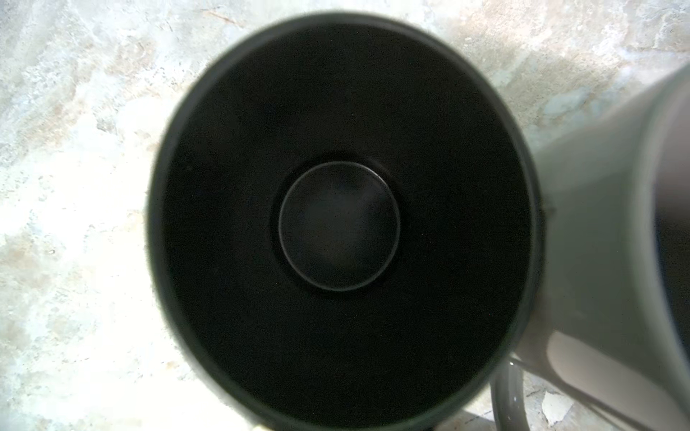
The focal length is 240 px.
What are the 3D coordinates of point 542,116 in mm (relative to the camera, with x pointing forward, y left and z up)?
(169, -133, 63)

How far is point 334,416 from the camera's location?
6.0 centimetres

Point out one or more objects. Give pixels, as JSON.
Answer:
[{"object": "dark grey upright mug", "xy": [336, 223]}]

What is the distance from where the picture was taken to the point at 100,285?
0.13 meters

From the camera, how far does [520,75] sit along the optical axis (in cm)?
17.3

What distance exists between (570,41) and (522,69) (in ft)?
0.16

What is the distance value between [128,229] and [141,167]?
34 mm

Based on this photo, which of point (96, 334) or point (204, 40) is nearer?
point (96, 334)

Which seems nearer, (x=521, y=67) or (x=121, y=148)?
(x=121, y=148)

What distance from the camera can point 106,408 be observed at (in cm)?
12.0

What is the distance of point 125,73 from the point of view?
149 mm

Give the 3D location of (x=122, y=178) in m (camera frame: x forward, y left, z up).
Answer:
(0.139, 0.132, 0.019)

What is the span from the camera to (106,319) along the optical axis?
12.7 cm

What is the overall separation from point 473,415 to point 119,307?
0.647 feet

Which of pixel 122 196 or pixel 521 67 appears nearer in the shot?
pixel 122 196

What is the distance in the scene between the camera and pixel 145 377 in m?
0.12

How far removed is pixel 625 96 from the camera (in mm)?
177
